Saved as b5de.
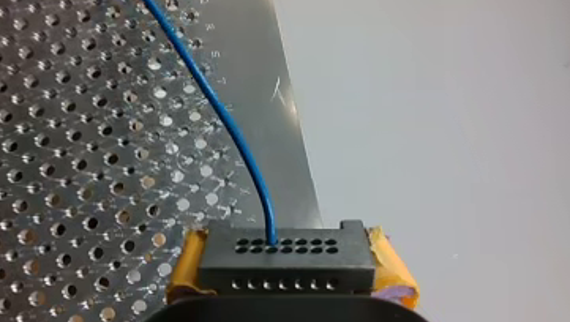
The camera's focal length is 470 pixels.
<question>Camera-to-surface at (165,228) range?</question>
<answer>315 millimetres</answer>
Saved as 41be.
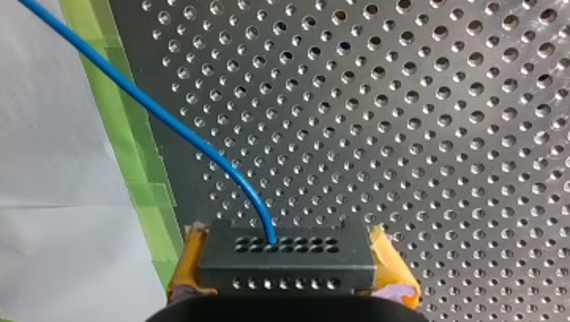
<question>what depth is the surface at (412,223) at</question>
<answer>379 millimetres</answer>
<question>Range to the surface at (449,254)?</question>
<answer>390 millimetres</answer>
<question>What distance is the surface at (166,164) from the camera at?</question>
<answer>403 millimetres</answer>
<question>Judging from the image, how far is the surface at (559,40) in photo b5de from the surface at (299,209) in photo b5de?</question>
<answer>278 millimetres</answer>
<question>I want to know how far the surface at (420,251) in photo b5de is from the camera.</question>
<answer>372 millimetres</answer>
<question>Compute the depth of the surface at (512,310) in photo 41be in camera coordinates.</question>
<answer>402 millimetres</answer>
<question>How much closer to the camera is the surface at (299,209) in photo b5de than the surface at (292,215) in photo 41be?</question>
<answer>68 millimetres</answer>
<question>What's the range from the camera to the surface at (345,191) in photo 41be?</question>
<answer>378 millimetres</answer>
